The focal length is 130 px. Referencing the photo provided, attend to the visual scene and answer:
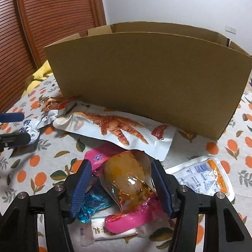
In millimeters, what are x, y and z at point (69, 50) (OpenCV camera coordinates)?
(-82, -112, 158)

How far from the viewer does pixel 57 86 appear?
1.043 ft

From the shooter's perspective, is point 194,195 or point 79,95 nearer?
point 194,195

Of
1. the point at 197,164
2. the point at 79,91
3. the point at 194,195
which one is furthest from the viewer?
the point at 79,91

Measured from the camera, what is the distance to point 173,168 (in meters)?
0.14

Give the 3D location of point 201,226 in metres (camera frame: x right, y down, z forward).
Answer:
(0.076, 0.099, 0.087)

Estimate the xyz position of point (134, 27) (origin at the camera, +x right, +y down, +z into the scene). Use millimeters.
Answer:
(26, -272, 293)

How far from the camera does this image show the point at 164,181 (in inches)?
3.36

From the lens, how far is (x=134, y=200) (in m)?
0.10

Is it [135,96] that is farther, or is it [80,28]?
[80,28]

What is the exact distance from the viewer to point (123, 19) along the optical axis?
5.266 feet

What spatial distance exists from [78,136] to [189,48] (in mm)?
178

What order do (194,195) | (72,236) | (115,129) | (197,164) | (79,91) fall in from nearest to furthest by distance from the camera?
(194,195) → (72,236) → (197,164) → (115,129) → (79,91)

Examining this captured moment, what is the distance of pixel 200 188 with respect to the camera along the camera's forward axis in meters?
0.10

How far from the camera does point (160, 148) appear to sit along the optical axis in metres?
0.14

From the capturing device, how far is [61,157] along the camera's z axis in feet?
0.54

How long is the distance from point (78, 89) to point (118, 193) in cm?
19.0

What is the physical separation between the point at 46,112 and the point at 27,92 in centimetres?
40.3

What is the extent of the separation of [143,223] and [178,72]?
146 millimetres

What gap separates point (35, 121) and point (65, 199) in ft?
0.66

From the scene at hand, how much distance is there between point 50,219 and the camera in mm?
46

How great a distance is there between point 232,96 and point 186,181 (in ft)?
0.33

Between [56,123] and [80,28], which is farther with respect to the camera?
[80,28]
